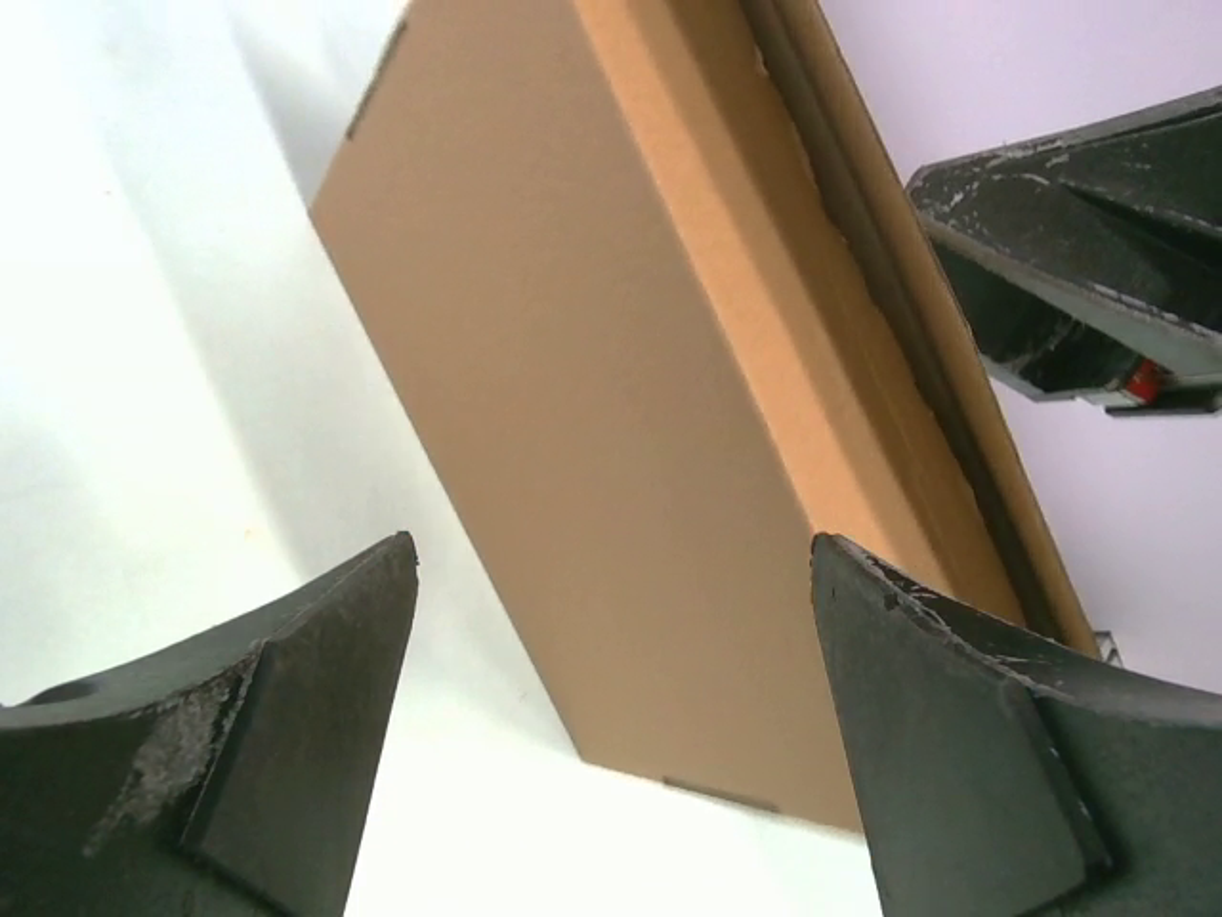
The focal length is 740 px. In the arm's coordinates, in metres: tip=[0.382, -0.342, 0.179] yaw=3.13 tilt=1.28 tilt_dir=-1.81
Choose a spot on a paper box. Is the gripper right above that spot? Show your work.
Paper box: at (571, 419)
Where the gripper would land: (344, 622)
Gap right in the picture ≈ 0.032 m
Gap up in the picture ≈ 0.054 m
Picture right, in the arm's axes = (cos(yaw), sin(yaw)) = (cos(3.13), sin(3.13)) = (-1.000, 0.012)
Picture up, in the arm's axes = (-sin(yaw), cos(yaw)) = (-0.012, -1.000)
Move = gap right * picture right + gap up * picture up = 0.032 * (-1.000, 0.012) + 0.054 * (-0.012, -1.000) = (-0.033, -0.054) m
Goal = tip + move = (0.382, -0.342) + (-0.033, -0.054) = (0.349, -0.396) m
Distance to move = sqrt((-0.033)^2 + (-0.054)^2) = 0.063 m
Lined up (within 0.02 m)? 0.063 >= 0.02, so no
